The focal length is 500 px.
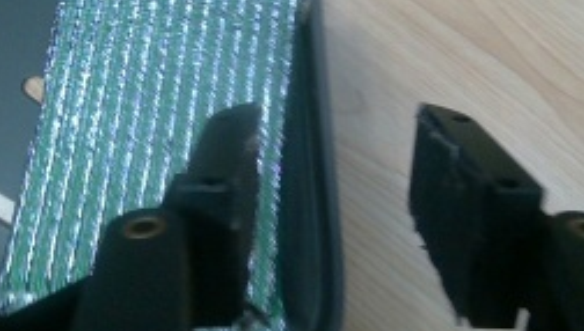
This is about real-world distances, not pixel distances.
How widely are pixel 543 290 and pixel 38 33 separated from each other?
183 millimetres

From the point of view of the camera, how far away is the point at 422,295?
18.2 cm

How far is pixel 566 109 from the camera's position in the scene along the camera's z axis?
19.9 centimetres

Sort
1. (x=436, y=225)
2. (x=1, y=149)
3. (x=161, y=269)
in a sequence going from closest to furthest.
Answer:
(x=161, y=269) → (x=436, y=225) → (x=1, y=149)

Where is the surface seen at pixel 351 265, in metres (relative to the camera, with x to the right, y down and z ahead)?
(0.021, 0.035, 0.181)

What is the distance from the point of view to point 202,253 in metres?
0.078

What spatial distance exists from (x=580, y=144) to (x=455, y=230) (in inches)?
5.56

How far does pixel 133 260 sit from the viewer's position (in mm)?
67

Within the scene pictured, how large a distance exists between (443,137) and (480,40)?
126mm

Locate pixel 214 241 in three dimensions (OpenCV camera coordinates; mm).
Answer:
(-12, 12, 78)

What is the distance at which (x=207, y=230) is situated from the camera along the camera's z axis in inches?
3.04

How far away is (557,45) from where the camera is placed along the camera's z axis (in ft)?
0.666

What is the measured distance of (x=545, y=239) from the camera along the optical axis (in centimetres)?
7.3

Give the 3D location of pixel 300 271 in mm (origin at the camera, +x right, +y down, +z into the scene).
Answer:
(3, 36, 173)

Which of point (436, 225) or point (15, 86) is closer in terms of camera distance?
point (436, 225)

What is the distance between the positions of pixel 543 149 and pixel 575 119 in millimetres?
20

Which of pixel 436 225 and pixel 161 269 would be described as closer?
pixel 161 269

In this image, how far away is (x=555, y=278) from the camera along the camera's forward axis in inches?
2.64

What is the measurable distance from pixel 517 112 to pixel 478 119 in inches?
0.66

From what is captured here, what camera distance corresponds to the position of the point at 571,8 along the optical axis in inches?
8.12

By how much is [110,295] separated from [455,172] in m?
0.057

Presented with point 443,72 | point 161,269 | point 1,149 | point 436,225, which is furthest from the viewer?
point 443,72
